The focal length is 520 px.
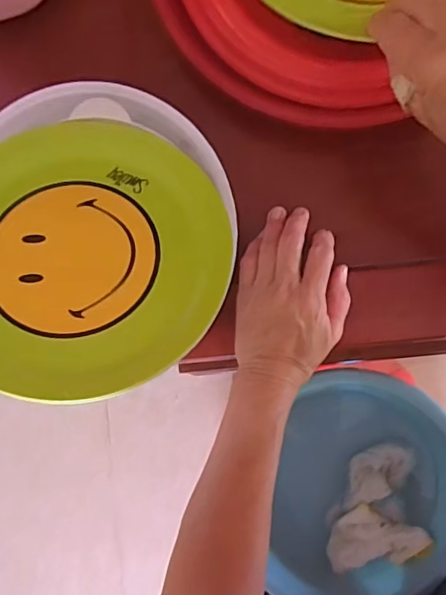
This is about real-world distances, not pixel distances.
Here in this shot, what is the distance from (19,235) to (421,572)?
2.000 ft

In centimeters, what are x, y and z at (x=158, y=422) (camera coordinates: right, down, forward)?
(-16.0, 32.1, 127.5)

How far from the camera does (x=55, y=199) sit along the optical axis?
0.371 meters

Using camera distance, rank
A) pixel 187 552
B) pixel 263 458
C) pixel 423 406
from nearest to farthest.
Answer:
pixel 187 552 → pixel 263 458 → pixel 423 406

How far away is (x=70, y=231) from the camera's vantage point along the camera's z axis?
14.32 inches

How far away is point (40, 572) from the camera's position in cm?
125.9

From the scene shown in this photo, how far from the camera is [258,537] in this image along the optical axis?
11.60 inches

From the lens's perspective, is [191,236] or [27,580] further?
[27,580]

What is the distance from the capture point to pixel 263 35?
0.416 meters

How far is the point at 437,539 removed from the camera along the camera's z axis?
620 millimetres

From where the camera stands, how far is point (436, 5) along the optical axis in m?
0.307

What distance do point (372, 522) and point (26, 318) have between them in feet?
1.801

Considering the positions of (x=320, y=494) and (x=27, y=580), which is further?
(x=27, y=580)

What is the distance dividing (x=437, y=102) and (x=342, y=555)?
586mm

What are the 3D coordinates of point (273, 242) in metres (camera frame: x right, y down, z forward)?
(0.041, -0.040, 0.411)

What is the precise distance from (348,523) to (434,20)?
1.935 ft

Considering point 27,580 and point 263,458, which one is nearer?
point 263,458

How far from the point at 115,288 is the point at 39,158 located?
0.103 meters

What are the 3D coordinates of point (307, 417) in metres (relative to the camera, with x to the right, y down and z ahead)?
(0.127, 0.181, 0.747)

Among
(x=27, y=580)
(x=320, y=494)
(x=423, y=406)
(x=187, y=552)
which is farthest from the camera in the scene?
(x=27, y=580)

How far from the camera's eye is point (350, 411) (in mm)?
730

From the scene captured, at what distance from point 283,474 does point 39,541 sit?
0.859 metres

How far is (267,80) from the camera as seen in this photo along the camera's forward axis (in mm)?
425
